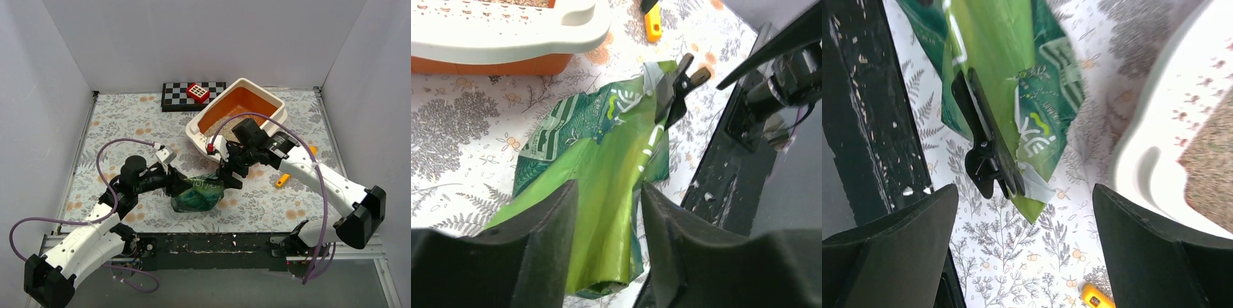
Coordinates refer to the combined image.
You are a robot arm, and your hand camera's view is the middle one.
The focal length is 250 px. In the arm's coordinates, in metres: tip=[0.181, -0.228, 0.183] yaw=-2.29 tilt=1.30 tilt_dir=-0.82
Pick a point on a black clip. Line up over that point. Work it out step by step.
Black clip: pixel (675, 93)
Going straight down, the gripper lands at: (598, 195)
Offset right in the picture: about 0.059 m
Offset up in the picture: about 0.088 m
Picture right, in the arm's axes = (cos(yaw), sin(yaw)) = (cos(-2.29), sin(-2.29)) = (-0.659, -0.752)
Picture up, in the arm's axes = (-sin(yaw), cos(yaw)) = (0.752, -0.659)
Move = offset right * picture right + offset up * picture up = 0.059 * (-0.659, -0.752) + 0.088 * (0.752, -0.659) = (0.027, -0.102) m
New position = tip + move = (0.181, -0.228) + (0.027, -0.102) = (0.208, -0.330) m
Length of the move = sqrt(0.027^2 + (-0.102)^2) = 0.106 m
Lined up already (within 0.02 m)? 0.106 >= 0.02, so no
